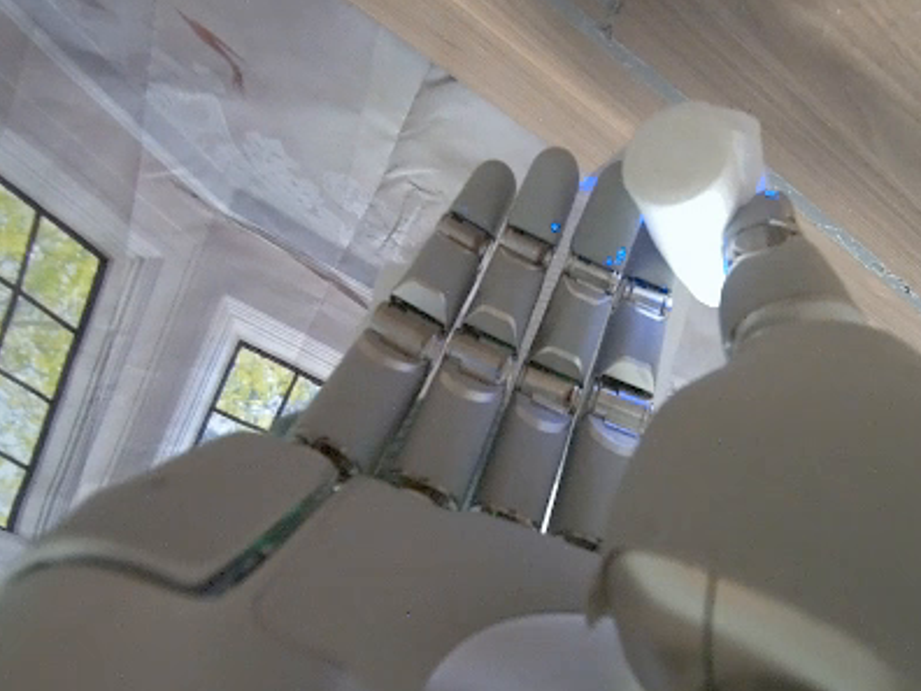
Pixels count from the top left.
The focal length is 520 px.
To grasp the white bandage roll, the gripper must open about 24 mm.
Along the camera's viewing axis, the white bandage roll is 104 mm out.
